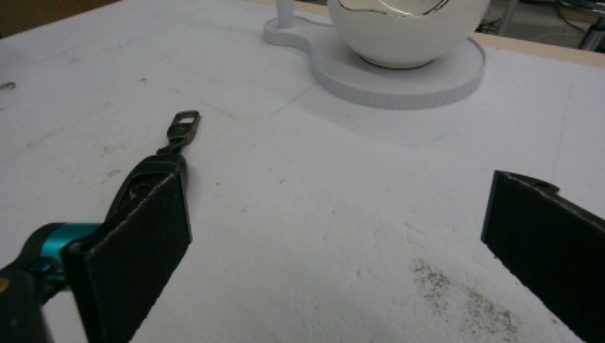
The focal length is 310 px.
The real-world distance between the point at (365, 279) and the point at (171, 93) is approximately 25.6 cm.
The depth of the point at (171, 93) is 30.7 cm.
In terms of distance to the camera, between the point at (147, 166) and the point at (321, 97) the larger belongs to the point at (321, 97).
The point at (365, 279) sits 16.1 cm from the camera.
Between the point at (112, 246) and the point at (407, 192), the object deeper in the scene is the point at (407, 192).
The point at (338, 160) sits 22.5 cm from the camera.
